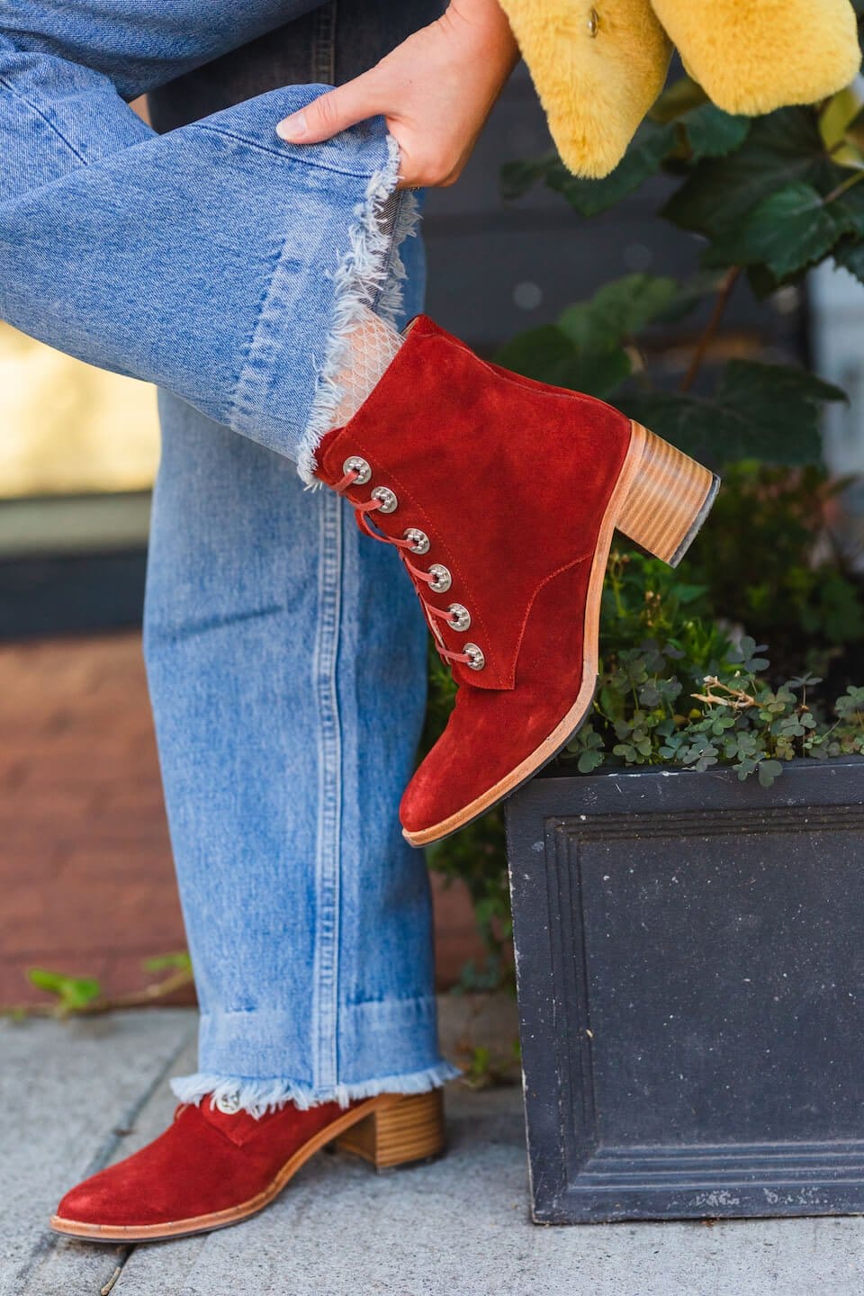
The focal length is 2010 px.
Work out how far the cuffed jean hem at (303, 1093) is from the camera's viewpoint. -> 129 centimeters.
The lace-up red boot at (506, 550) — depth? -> 119 centimeters.
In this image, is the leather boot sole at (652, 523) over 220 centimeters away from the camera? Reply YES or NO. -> NO.
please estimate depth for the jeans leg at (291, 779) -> 132 centimeters.
